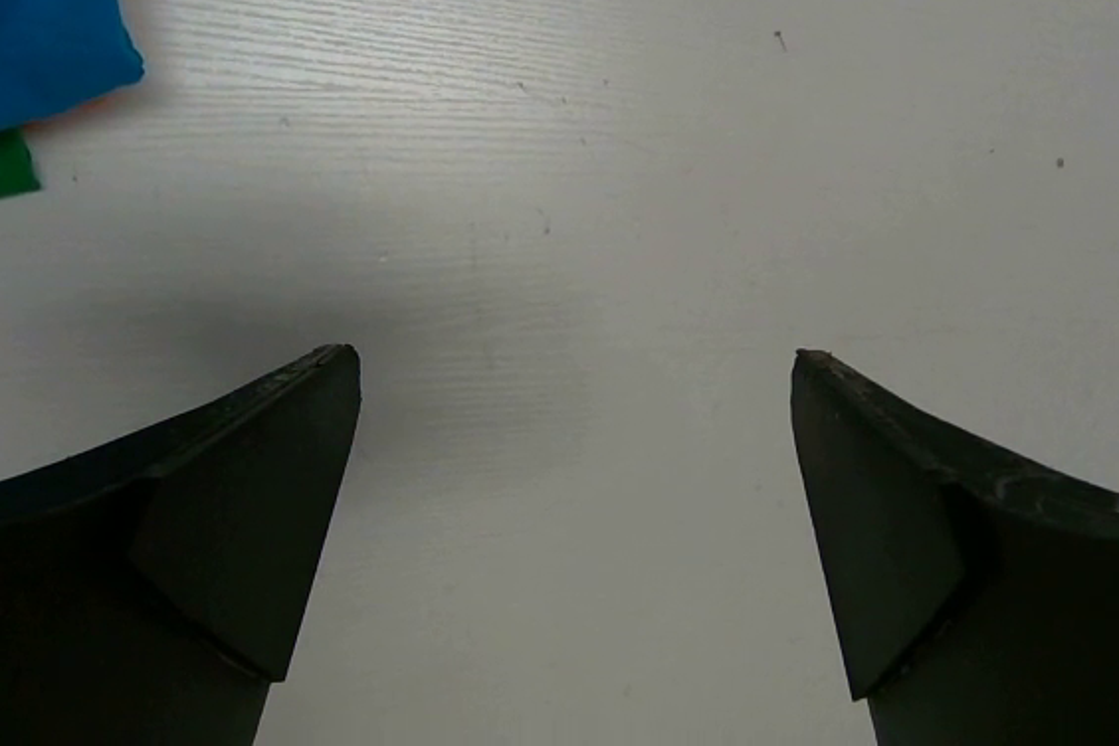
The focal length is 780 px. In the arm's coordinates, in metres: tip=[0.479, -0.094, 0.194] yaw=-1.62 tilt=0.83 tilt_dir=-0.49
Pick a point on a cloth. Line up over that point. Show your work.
Cloth: pixel (56, 48)
Where the gripper would land: (401, 257)
Error right in the image ≈ -0.098 m
Error up in the image ≈ 0.068 m
Image right, in the arm's axes = (cos(yaw), sin(yaw)) = (cos(-1.62), sin(-1.62)) = (-0.049, -0.999)
Image up, in the arm's axes = (-sin(yaw), cos(yaw)) = (0.999, -0.049)
Move = error right × image right + error up × image up = -0.098 × (-0.049, -0.999) + 0.068 × (0.999, -0.049) = (0.073, 0.095) m
Target = tip + move = (0.479, -0.094) + (0.073, 0.095) = (0.552, 0.001) m
Length of the move = √(0.073² + 0.095²) = 0.120 m
Lined up before the move (within 0.02 m)? 0.120 ≥ 0.02, so no
